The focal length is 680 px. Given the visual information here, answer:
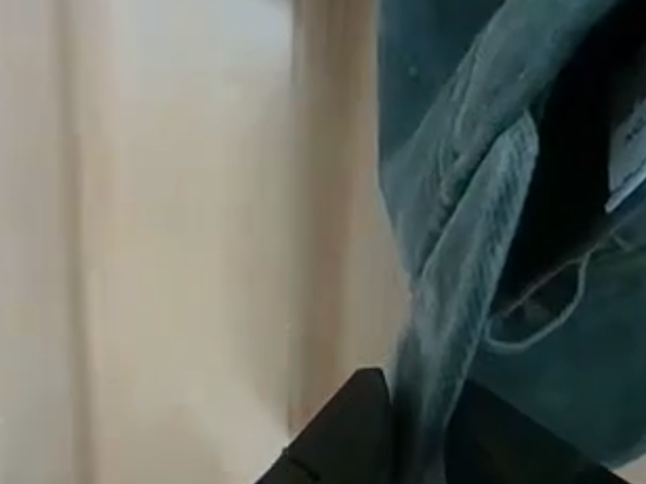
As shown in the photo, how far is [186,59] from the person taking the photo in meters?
0.17

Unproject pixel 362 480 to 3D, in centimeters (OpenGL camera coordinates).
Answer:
(0.4, -2.5, -6.9)

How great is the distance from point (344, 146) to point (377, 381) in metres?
0.10

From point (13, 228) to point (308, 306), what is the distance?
0.254 ft

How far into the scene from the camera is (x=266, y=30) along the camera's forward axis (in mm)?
175

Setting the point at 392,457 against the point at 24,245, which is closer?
the point at 392,457

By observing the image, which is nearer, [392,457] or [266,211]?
[392,457]

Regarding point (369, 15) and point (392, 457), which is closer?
point (392, 457)

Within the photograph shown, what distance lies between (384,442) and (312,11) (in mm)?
127

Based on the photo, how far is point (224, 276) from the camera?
0.607ft

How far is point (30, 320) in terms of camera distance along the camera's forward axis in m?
0.18

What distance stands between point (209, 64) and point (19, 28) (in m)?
0.04

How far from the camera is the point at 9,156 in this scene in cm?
17.0

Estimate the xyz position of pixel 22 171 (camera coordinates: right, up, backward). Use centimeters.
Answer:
(-7.3, 1.7, -17.1)

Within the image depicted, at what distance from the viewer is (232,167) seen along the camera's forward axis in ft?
0.59

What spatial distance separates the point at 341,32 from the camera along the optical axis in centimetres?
17.8

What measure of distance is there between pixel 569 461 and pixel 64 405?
0.488 feet

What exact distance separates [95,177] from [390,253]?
8.0cm

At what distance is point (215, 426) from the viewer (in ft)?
0.63

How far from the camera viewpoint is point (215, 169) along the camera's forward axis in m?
0.18

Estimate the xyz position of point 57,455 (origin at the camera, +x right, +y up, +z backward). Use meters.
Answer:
(-0.072, -0.058, -0.186)
